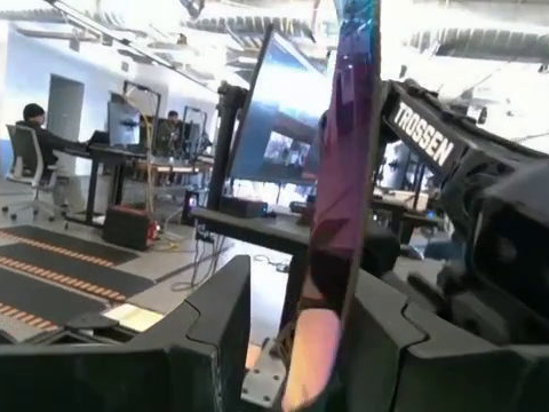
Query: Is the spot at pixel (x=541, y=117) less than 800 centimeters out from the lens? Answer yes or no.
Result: yes
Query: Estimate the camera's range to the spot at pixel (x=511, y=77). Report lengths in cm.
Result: 485.1 centimeters
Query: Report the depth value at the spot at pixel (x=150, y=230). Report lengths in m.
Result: 3.938 meters
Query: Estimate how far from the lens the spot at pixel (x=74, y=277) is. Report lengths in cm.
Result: 288.6 centimeters
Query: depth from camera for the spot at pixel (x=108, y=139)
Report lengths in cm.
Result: 404.6 centimeters
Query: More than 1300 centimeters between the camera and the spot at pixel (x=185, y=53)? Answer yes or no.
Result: no
